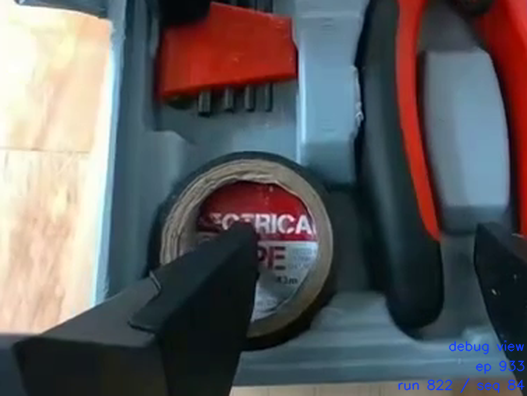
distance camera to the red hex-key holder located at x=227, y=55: 11.1 cm.
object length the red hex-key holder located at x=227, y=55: 3.3 cm.
